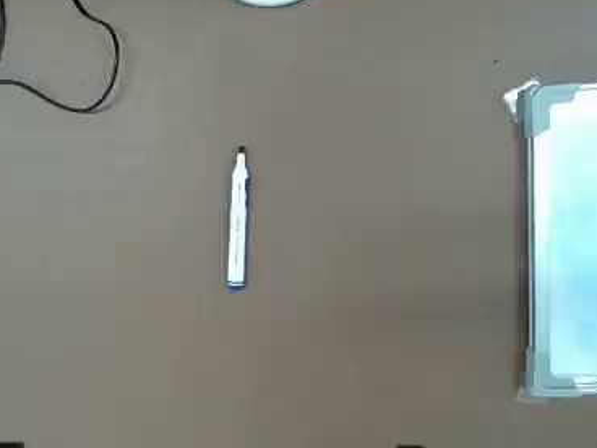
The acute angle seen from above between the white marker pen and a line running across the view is 87 degrees.
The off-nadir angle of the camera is 5 degrees.
